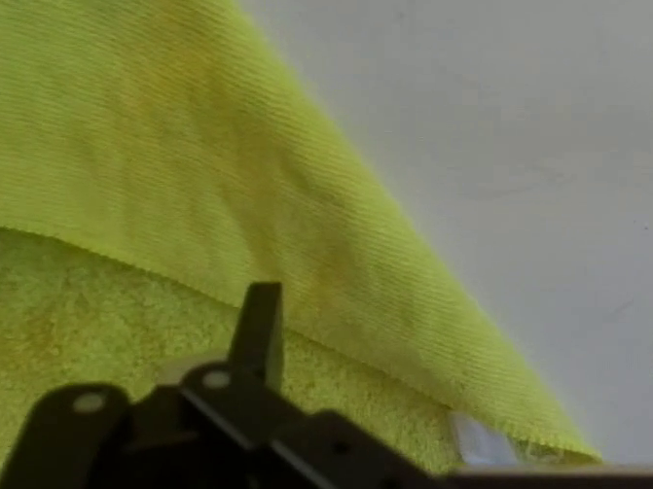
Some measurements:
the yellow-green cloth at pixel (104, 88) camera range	9 in
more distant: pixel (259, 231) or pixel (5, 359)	Pixel (5, 359)
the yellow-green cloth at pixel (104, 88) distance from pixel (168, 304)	3 in
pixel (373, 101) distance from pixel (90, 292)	5 in
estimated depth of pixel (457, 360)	9 in
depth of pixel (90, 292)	10 in
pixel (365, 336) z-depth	9 in
